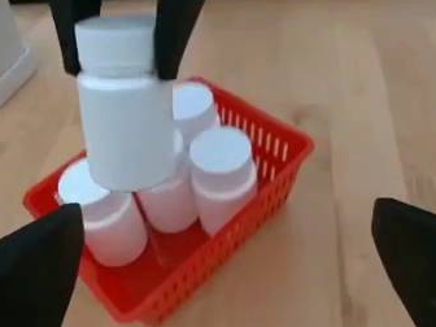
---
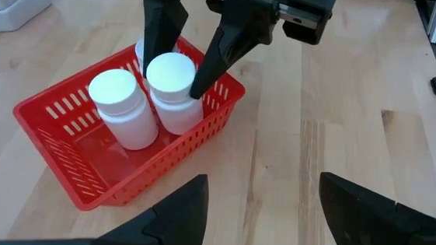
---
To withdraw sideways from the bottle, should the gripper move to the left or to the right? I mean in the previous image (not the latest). right
